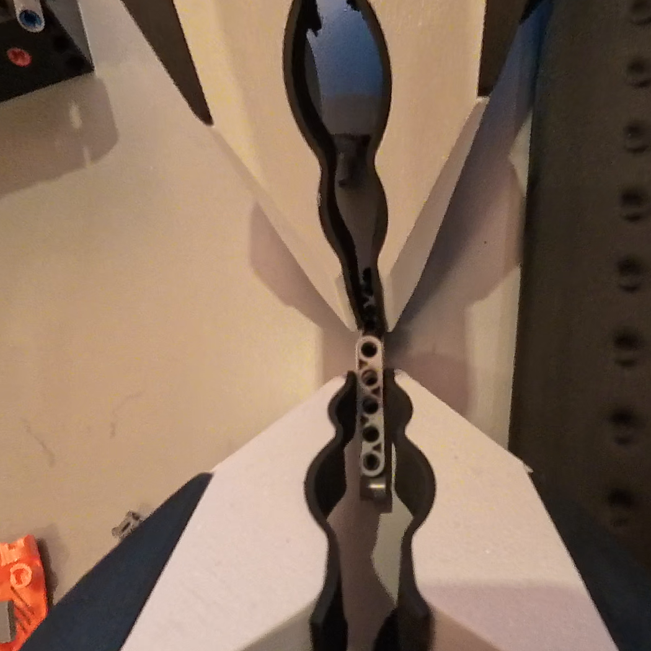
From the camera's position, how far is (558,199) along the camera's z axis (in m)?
0.155

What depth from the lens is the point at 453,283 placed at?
169 millimetres

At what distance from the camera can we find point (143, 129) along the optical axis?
0.691 ft

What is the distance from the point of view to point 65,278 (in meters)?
0.194

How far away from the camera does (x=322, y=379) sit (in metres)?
0.165

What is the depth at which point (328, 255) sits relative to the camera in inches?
5.29

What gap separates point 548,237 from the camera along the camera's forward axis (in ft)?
0.499

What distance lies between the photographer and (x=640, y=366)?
130 millimetres

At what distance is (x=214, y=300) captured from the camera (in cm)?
18.1
